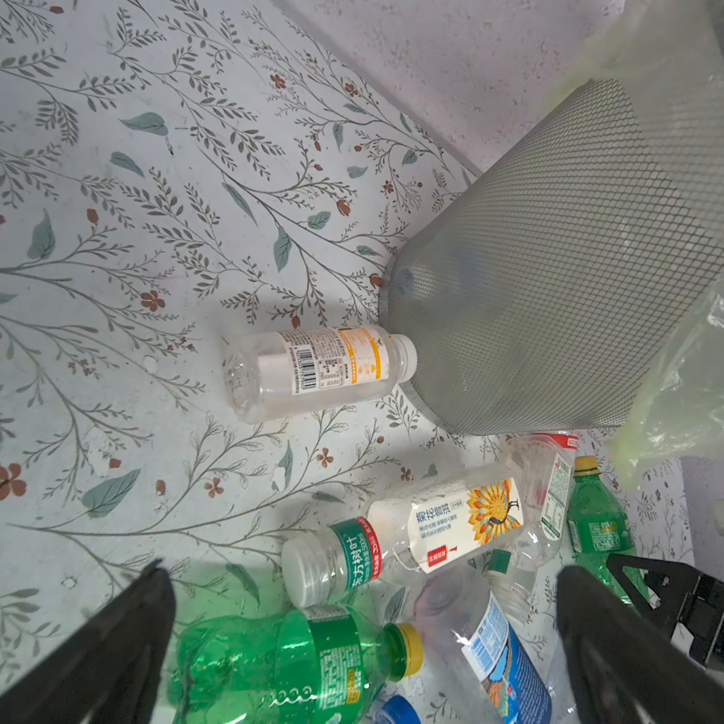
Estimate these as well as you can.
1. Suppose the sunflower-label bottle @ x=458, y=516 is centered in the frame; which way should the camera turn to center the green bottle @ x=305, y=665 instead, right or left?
Left.
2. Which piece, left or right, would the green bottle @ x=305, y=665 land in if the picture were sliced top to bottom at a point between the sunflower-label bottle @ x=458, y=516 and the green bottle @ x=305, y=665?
Left.
